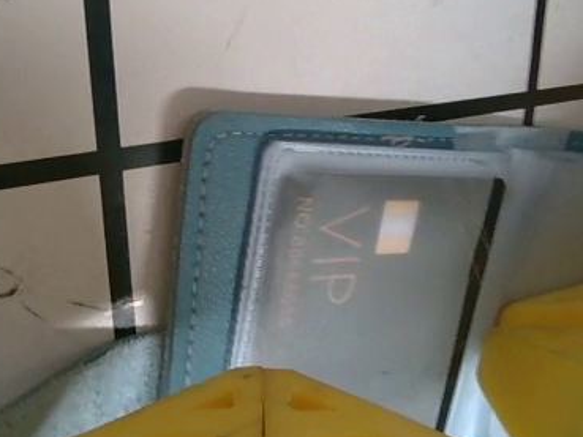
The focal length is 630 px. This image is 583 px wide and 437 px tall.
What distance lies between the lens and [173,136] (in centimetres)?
10.4

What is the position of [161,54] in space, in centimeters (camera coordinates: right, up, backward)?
(-2.1, 2.6, -9.8)

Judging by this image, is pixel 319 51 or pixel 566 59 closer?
pixel 319 51

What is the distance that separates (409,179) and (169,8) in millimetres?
58

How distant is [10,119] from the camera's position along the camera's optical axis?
89 millimetres

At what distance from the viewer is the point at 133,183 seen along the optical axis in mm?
103

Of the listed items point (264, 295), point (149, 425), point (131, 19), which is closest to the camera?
point (149, 425)

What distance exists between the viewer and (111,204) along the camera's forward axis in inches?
4.01

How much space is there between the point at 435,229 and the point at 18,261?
0.275 feet

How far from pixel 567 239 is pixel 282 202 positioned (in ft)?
0.290

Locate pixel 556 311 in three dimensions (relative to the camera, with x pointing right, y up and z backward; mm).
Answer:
(63, -22, -153)

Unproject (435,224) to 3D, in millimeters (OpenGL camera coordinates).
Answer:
(30, -1, -135)

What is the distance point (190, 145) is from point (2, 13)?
0.116 feet

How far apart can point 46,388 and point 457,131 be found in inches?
3.61

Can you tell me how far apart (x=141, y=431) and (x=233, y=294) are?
1.74 inches

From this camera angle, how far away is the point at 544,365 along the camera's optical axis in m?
0.133

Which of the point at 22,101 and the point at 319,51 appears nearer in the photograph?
the point at 22,101

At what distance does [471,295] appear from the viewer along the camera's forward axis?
0.151 m

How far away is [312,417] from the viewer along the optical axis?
2.99 inches

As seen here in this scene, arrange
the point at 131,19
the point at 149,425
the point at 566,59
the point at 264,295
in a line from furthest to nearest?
the point at 566,59, the point at 264,295, the point at 131,19, the point at 149,425

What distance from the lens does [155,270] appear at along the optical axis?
0.362 feet

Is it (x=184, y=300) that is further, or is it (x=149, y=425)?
(x=184, y=300)

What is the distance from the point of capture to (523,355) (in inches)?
5.51
